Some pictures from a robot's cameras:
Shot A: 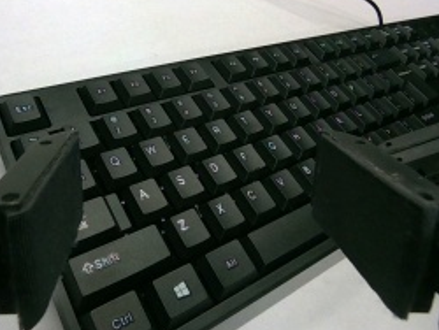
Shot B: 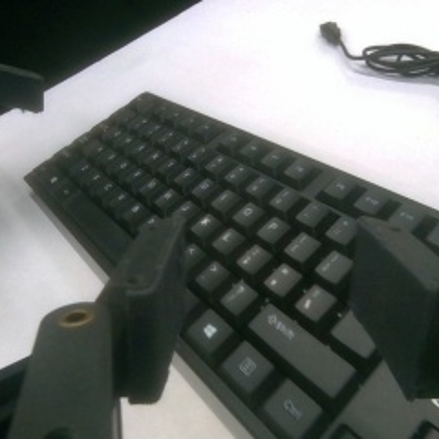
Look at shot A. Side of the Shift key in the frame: left.
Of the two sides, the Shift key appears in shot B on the right.
